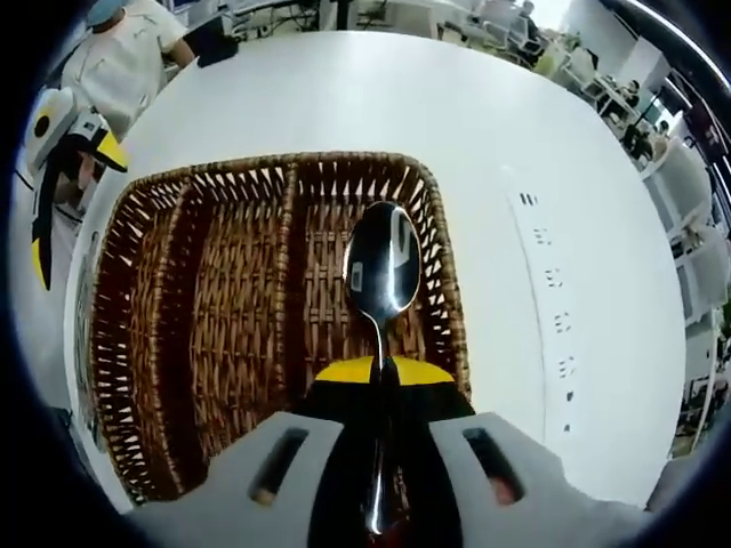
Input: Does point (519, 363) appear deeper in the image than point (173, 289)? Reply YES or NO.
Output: YES
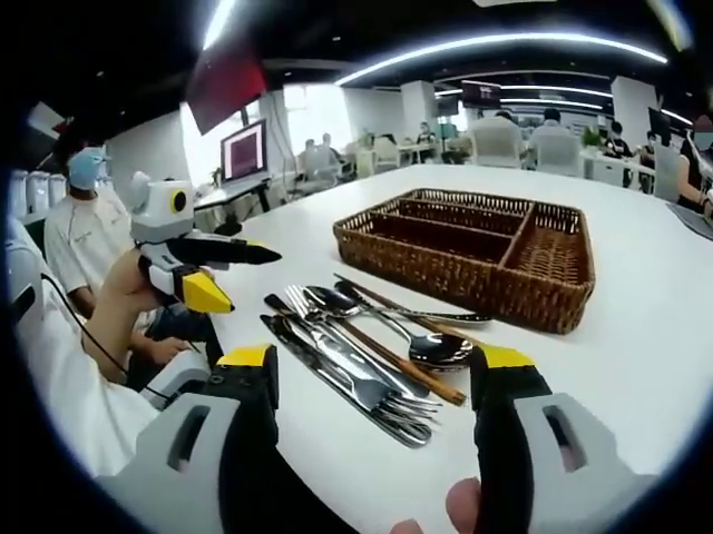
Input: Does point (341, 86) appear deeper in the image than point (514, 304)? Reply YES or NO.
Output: YES
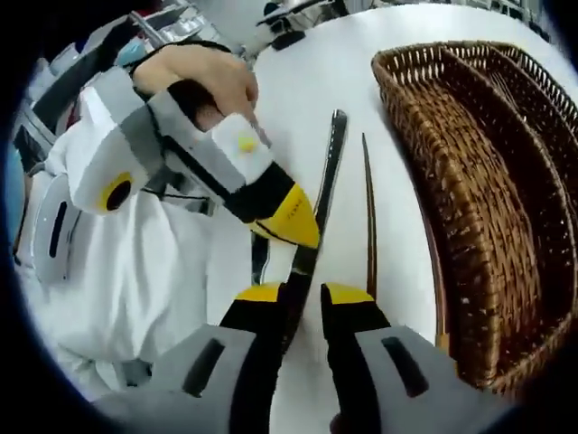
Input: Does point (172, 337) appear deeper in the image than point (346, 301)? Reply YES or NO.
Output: YES
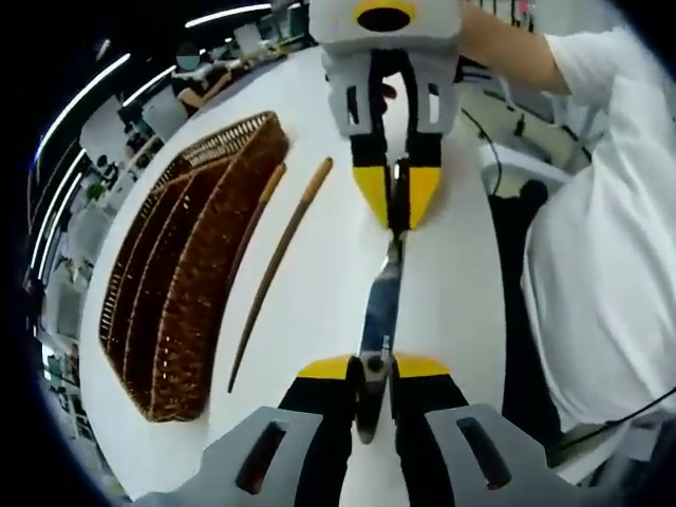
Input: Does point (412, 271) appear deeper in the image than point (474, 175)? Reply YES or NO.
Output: NO
